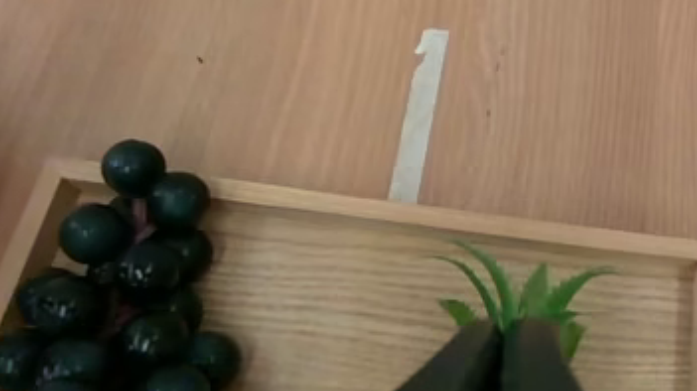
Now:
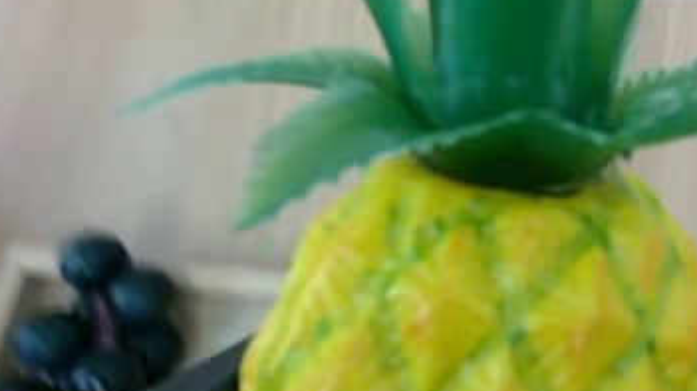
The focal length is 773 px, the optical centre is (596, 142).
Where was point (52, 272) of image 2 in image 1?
[94, 178]
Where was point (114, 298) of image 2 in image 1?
[157, 198]
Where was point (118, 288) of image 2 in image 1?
[160, 189]
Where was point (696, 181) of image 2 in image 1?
[687, 126]
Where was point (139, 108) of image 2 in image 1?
[168, 46]
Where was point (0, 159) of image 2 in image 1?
[31, 88]
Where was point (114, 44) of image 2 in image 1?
out of view
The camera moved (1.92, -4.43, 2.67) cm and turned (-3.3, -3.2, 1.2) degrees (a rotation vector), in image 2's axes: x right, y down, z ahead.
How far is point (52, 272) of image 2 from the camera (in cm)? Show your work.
Match in image 1: (94, 178)
Lens distortion: too large to triangulate
Estimated depth ≈ 27.4 cm
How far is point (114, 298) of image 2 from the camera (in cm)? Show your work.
Match in image 1: (157, 198)
Lens distortion: too large to triangulate
Estimated depth ≈ 25.5 cm
